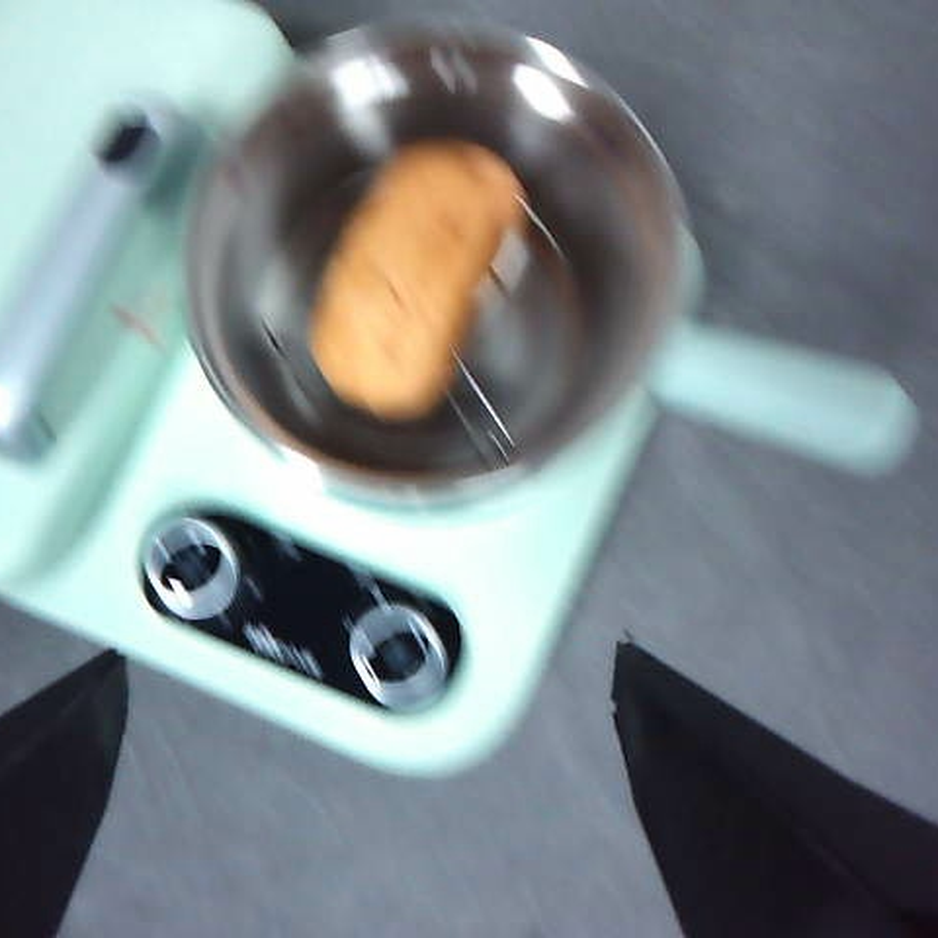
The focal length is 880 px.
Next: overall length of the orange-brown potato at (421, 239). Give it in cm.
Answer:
~9.1 cm.
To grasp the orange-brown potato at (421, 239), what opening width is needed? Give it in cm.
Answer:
~4.7 cm.
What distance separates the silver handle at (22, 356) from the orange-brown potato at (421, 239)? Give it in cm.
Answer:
~13.4 cm.
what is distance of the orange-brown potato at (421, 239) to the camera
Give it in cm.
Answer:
~27.1 cm.
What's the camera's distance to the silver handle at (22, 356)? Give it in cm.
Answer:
~28.8 cm.
